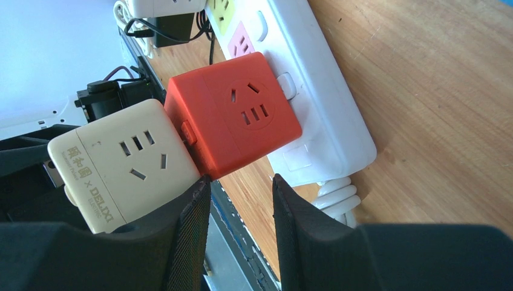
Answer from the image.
Hey, which is nearer the camera, the plug at column 228, row 110 or the small black adapter?
Answer: the plug
Planning a pinch grasp on the plug at column 228, row 110: how wide is it, in centimeters?
Answer: 6.5cm
